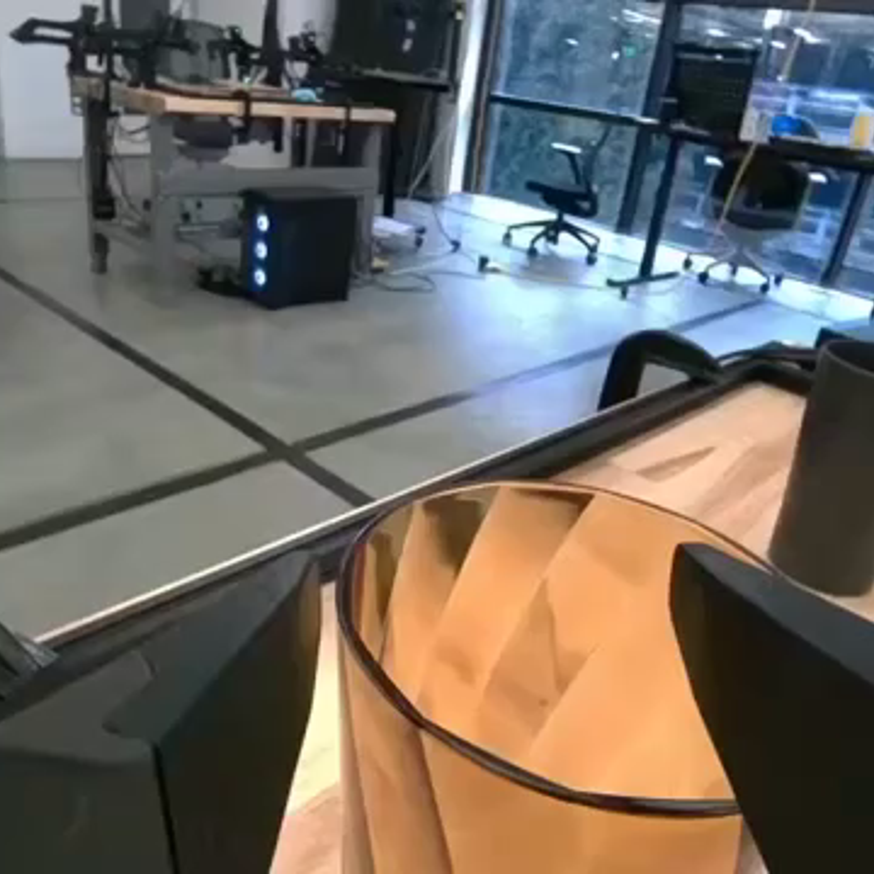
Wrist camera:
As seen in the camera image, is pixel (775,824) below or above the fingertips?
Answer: below
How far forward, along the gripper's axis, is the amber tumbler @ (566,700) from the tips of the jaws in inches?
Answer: 1.8 inches
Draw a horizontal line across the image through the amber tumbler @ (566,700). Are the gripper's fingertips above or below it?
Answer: above
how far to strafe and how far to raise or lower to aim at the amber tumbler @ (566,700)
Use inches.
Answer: right: 0.8 inches and down: 2.1 inches
